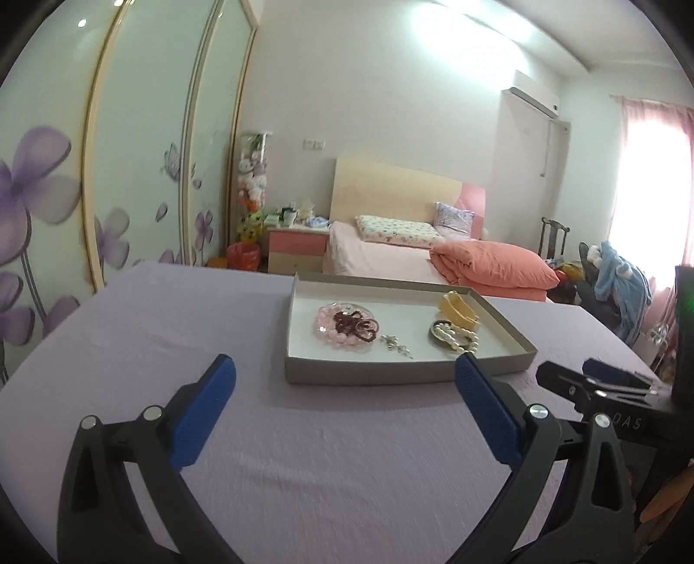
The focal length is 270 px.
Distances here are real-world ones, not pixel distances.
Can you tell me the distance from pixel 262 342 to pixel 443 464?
234 millimetres

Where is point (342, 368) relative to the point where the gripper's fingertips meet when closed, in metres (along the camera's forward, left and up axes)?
(0.111, 0.003, -0.045)

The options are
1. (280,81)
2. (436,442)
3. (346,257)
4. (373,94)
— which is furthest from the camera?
(373,94)

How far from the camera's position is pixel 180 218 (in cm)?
125.2

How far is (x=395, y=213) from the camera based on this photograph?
223.8 cm

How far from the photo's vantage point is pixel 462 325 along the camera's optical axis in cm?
37.0

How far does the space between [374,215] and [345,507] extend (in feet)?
7.294

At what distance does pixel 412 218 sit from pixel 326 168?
0.863 meters

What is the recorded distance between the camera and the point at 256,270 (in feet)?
6.833

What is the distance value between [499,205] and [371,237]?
1.615m

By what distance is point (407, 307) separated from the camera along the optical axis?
42.8 centimetres

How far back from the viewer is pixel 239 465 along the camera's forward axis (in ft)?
0.507

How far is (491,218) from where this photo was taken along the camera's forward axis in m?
2.441

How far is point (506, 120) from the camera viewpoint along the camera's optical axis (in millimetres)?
2023

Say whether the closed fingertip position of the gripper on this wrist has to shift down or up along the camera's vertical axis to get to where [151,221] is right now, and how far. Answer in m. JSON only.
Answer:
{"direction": "up", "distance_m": 0.322}

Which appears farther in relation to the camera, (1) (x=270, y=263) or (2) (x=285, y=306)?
(1) (x=270, y=263)

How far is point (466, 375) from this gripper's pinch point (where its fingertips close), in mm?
60

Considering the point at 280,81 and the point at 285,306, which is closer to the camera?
the point at 285,306

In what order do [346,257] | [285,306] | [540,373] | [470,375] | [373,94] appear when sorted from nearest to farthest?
[470,375] → [540,373] → [285,306] → [346,257] → [373,94]

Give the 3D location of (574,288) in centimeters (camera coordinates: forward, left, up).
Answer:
(176.8, -207.8, -4.4)

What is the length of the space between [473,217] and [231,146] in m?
2.238

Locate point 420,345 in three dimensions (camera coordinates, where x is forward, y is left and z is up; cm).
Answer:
(33.5, -9.8, -8.2)

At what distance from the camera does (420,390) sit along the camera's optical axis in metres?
0.261

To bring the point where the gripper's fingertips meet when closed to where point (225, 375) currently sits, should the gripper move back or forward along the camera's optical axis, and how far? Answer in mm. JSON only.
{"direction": "back", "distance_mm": 36}

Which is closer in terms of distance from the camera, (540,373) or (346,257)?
(540,373)

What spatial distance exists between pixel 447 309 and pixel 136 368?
43.0cm

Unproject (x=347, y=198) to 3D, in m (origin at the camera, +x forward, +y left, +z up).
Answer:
(2.142, -0.012, 0.706)
